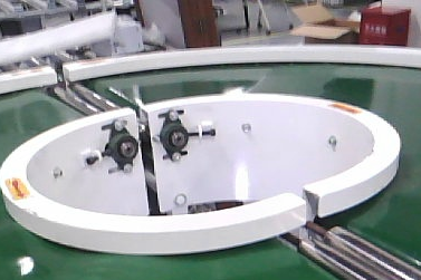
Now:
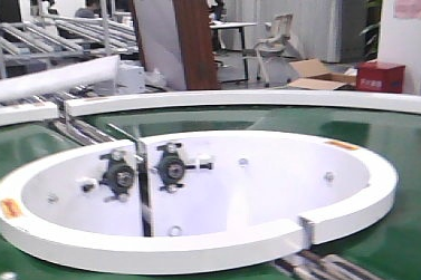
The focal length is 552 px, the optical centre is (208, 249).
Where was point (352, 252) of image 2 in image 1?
[357, 223]
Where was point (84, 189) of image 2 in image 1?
[88, 161]
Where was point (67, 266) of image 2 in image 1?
[77, 247]
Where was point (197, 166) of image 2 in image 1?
[199, 133]
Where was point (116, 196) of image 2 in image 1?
[120, 167]
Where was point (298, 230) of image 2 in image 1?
[303, 204]
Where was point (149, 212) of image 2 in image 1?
[154, 180]
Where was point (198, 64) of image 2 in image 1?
[196, 17]
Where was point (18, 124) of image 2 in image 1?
[17, 91]
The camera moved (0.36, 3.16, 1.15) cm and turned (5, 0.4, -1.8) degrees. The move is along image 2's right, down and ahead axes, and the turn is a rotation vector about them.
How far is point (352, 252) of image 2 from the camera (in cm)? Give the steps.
Same point in image 1: (357, 223)
Lens distortion: small
Corrected for the turn = (357, 223) rotated by (-5, -0.4, 1.8) degrees = (353, 276)
Parallax in y = 276 − 252 = 24 px
Pixels from centre = 276 − 249 = 27 px
Depth = (focal length × move down − pixels from centre × move ahead) / parallax = (552 × 3.16 − 27 × 1.15) / 24 = (1744.32 − 31.05) / 24 = 1713.27 / 24 = 71.4 cm
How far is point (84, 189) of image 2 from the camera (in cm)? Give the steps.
Same point in image 1: (88, 161)
Lens distortion: small
Corrected for the turn = (88, 161) rotated by (-5, -0.4, 1.8) degrees = (87, 206)
Parallax in y = 206 − 189 = 17 px
Pixels from centre = 206 − 249 = -43 px
Depth = (focal length × move down − pixels from centre × move ahead) / parallax = (552 × 3.16 − (-43) × 1.15) / 17 = (1744.32 − (-49.45)) / 17 = 1793.77 / 17 = 105.5 cm
